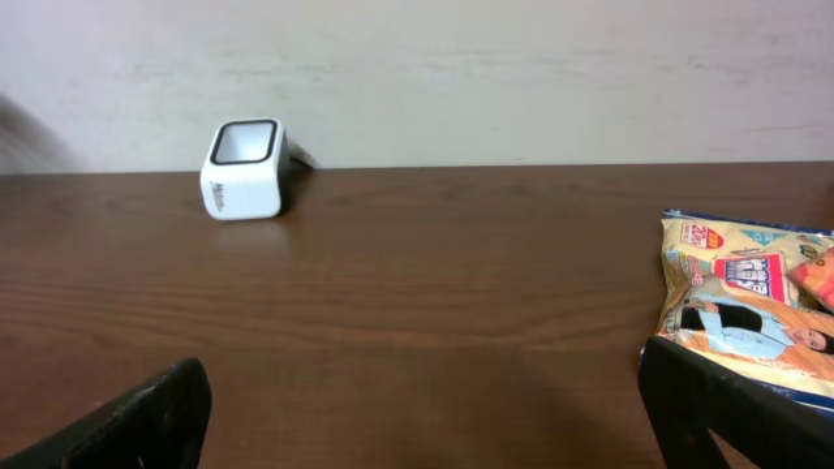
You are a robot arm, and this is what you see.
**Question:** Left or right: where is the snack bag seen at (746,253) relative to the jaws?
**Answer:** right

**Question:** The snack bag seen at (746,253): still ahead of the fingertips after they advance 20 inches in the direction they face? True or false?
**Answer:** false

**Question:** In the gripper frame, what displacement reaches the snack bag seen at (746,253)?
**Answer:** right: 10.9 inches / down: 3.5 inches / forward: 9.5 inches

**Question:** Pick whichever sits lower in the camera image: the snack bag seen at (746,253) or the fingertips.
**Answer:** the fingertips

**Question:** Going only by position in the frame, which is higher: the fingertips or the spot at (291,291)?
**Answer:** the spot at (291,291)

